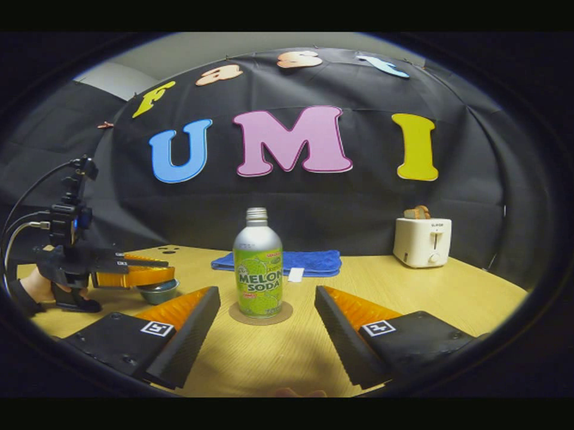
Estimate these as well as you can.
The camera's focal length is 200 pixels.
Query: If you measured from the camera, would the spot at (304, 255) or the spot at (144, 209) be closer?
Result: the spot at (304, 255)
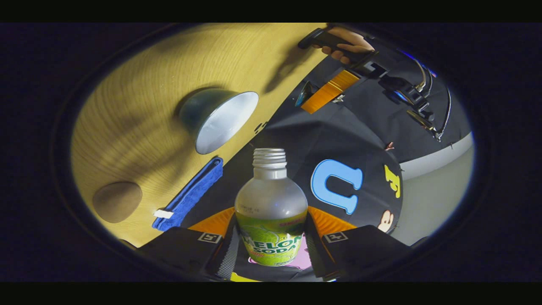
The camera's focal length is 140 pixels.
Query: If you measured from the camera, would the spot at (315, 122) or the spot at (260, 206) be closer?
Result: the spot at (260, 206)
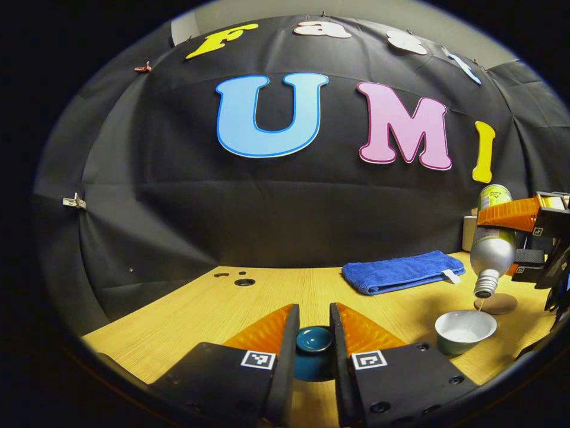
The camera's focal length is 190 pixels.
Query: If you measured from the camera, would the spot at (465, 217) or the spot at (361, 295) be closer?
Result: the spot at (361, 295)
